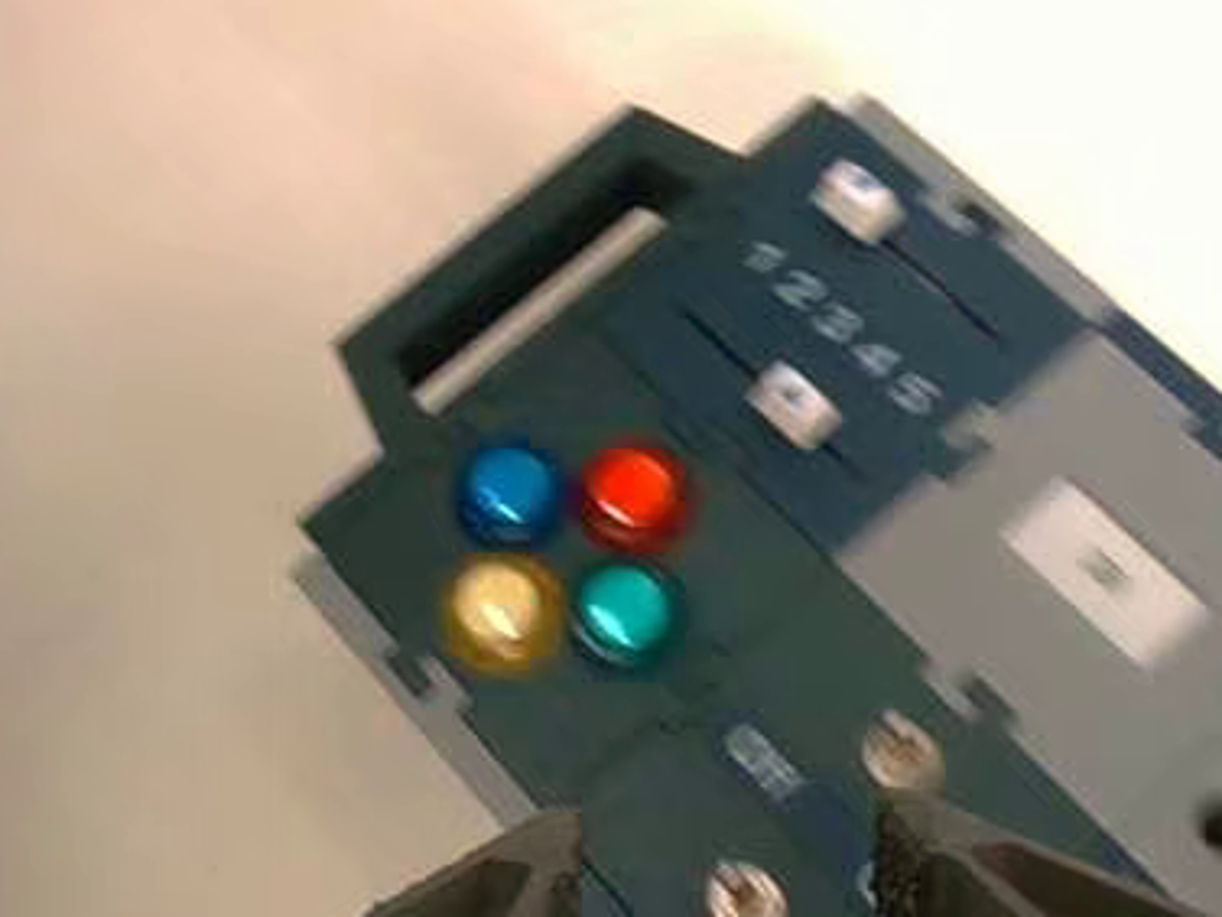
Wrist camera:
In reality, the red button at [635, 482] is 2.8 cm wide.
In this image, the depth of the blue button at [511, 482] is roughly 36.6 cm.
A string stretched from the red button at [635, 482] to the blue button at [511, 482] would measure 3.3 cm.
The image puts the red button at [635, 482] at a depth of 36.3 cm.
